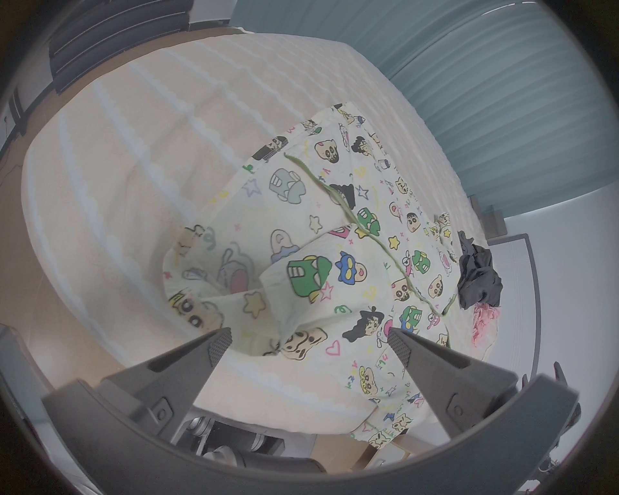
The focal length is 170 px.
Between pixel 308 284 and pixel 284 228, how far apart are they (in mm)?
71

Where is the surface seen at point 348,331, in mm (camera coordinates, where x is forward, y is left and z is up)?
(186, -47, -103)

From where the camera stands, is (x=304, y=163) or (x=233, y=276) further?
(x=304, y=163)

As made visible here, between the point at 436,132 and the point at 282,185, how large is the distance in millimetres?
1562

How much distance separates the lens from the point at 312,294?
0.438 feet

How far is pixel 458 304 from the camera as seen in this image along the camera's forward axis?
17.42 inches

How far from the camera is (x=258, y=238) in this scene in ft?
0.533

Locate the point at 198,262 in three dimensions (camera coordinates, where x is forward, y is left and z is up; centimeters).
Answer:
(12.8, 9.6, -1.4)

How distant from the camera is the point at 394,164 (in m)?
0.338

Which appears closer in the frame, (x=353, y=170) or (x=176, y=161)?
(x=176, y=161)

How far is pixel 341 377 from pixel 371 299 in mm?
109

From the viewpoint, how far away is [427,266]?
0.986 ft

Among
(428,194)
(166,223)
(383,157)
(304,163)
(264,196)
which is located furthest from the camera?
(428,194)

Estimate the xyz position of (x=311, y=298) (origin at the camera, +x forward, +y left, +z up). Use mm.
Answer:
(132, -2, -42)

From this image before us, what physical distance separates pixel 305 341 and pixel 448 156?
1.728 metres

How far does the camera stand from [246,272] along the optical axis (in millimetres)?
149

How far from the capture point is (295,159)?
0.656ft

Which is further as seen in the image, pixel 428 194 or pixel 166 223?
pixel 428 194

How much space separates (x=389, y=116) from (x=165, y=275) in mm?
692

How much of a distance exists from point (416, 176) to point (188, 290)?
56.3 centimetres

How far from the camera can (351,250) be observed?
8.32 inches

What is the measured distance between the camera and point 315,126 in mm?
236

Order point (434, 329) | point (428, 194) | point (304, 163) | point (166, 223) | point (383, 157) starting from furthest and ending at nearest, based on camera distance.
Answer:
point (428, 194)
point (383, 157)
point (434, 329)
point (304, 163)
point (166, 223)
